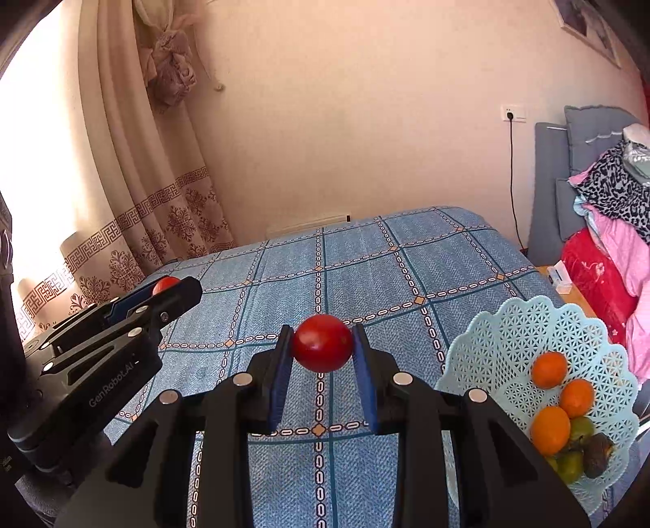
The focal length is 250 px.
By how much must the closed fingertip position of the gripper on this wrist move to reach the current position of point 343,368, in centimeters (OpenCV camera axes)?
(2.0, 6.9, 11.8)

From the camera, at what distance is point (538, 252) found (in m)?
1.099

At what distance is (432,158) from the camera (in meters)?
0.998

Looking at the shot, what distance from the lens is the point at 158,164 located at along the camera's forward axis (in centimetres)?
65.3

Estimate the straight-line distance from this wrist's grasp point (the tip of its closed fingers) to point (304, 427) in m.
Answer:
0.134

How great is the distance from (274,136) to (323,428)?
108.3 cm

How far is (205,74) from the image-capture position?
0.771m

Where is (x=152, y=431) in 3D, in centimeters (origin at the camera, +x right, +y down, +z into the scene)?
(-5.1, 4.9, 4.9)

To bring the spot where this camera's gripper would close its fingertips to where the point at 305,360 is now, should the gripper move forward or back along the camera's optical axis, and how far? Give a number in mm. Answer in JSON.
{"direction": "back", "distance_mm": 22}

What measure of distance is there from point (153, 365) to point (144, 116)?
2.894ft

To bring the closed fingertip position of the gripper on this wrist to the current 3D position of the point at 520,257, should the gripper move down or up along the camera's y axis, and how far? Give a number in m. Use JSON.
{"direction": "up", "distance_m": 0.053}

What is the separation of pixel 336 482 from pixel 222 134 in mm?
1219

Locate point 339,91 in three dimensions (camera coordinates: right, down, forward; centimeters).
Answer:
(7.0, -74.0, 85.9)

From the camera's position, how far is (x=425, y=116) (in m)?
0.894

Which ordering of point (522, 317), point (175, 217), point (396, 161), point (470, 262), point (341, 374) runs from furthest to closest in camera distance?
point (396, 161) > point (175, 217) > point (470, 262) > point (341, 374) > point (522, 317)

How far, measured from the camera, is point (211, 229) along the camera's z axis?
1.119 m

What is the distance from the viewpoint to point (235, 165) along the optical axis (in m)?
1.040

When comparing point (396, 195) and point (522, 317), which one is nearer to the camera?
point (522, 317)

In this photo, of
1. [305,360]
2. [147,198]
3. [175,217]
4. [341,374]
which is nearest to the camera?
[305,360]

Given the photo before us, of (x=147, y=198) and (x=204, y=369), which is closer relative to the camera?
(x=204, y=369)

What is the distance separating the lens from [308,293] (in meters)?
0.359

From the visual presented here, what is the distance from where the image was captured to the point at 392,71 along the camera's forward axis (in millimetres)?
789

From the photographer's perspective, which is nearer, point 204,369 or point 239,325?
point 204,369

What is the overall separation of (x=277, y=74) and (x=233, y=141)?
1.205ft

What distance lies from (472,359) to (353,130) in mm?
1027

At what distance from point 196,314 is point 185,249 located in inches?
22.25

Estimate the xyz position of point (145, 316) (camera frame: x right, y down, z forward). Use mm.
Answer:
(-85, 23, 96)
